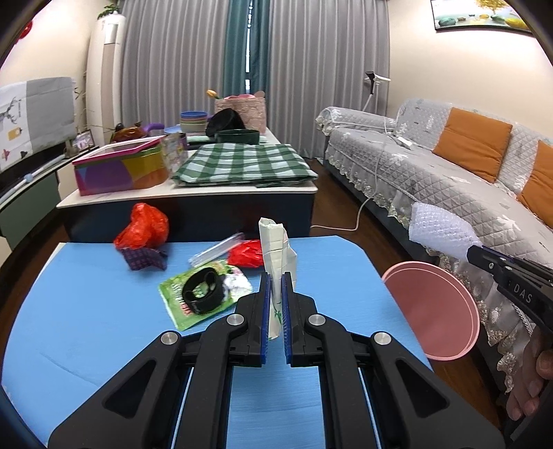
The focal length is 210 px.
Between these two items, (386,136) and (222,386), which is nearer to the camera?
(222,386)

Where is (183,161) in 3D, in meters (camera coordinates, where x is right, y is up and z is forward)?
(-0.192, 0.131, 0.394)

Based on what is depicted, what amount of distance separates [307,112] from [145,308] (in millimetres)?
2181

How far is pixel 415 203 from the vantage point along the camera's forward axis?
201 mm

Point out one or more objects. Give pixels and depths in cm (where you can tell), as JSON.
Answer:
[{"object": "black strap", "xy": [202, 288], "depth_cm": 26.5}, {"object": "green wrapper", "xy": [180, 304], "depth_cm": 25.7}, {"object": "smooth blue counter", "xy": [86, 311]}, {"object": "crumpled white paper pack", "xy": [277, 256], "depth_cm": 12.7}]

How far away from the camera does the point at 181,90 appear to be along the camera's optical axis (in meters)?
1.64

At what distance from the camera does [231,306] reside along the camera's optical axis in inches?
10.53

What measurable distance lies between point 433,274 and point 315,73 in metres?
2.12

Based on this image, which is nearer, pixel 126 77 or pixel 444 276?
pixel 444 276

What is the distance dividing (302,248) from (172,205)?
24.4 centimetres

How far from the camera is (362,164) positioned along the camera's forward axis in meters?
1.10

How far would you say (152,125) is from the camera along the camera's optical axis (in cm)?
69.7

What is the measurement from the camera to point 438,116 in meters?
1.08

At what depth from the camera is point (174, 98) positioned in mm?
1665

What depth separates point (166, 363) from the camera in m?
0.05

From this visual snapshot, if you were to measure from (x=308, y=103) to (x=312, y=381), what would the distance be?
222.9 cm

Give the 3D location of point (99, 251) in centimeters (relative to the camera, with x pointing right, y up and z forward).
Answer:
(-36.9, -5.5, 32.5)

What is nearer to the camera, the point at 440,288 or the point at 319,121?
the point at 440,288
